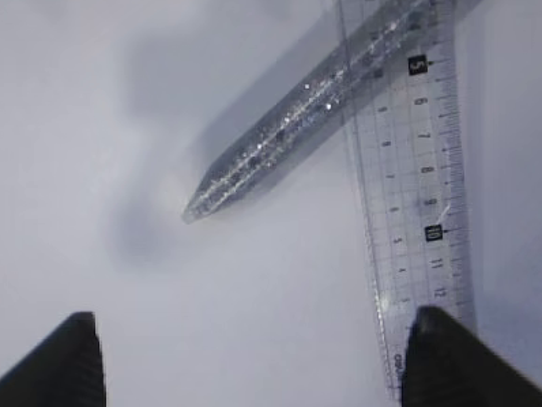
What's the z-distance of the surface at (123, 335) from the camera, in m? 0.213 metres
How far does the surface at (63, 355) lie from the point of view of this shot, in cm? 9.8 centimetres
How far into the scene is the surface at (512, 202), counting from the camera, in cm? 20.0 centimetres
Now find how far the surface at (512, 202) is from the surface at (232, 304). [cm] 9.0 centimetres
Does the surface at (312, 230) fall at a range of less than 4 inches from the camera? no
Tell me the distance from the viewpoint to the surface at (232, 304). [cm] 21.0 centimetres
